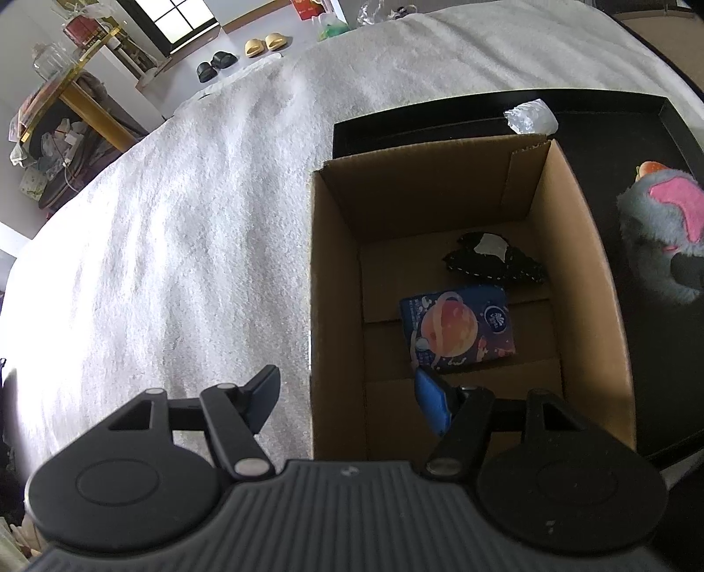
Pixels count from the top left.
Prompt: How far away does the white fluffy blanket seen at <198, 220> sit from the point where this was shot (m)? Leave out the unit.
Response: 0.37

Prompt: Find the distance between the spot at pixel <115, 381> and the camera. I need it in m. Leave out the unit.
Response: 0.32

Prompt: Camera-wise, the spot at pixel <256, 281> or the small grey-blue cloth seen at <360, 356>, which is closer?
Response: can't see any small grey-blue cloth

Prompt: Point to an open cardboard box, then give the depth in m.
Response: <572, 273>, 0.16 m

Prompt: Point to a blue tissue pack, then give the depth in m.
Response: <462, 326>, 0.20 m

